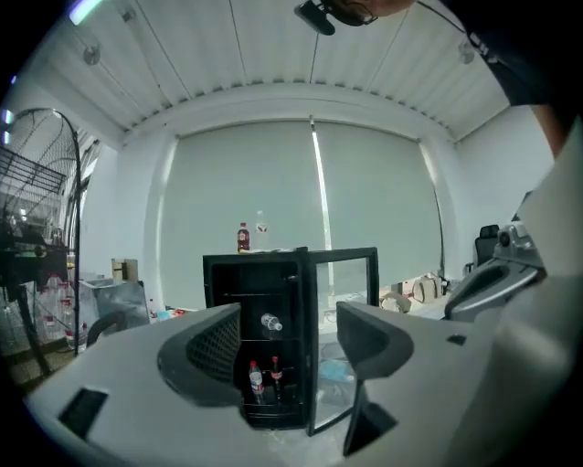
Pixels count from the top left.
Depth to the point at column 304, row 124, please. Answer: 1.46 m from the camera.
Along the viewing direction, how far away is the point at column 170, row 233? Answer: 1.23 m or so.
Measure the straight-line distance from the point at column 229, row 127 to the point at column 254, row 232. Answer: It comes to 1.46 m.
